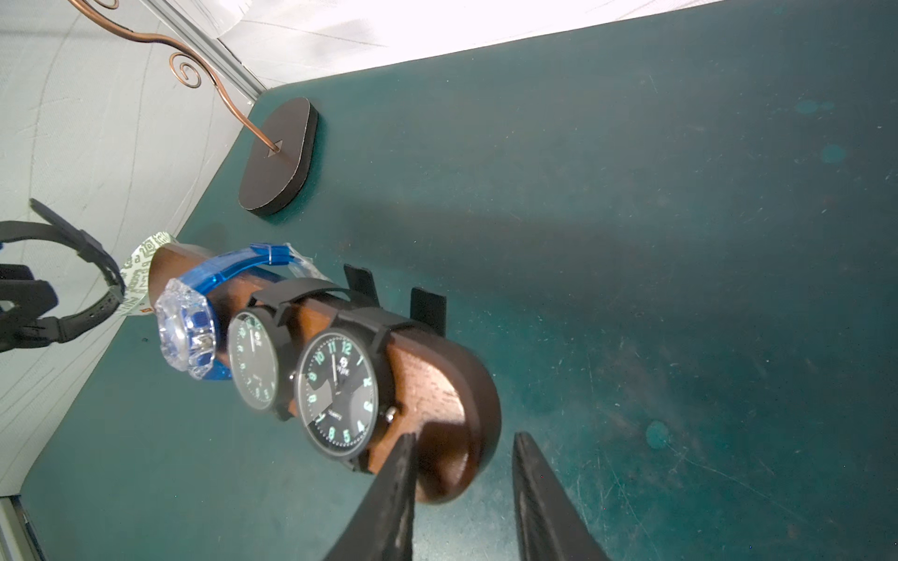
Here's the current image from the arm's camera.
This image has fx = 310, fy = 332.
Prompt: From the fingertips, how far forward (along the gripper axis) is the watch seen at 185,314? Roughly is fine. Reply in plain English.
Response: Looks like 6 centimetres.

Prompt: Estimate the camera's range to the brown wooden stand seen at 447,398. Roughly is fine. Reply in plain English.
Response: Roughly 10 centimetres.

Prompt: How much do the fingers need to go left or right to get in line with the watch seen at 185,314? Roughly is fine. Reply in plain English.
Response: Close to 13 centimetres left.

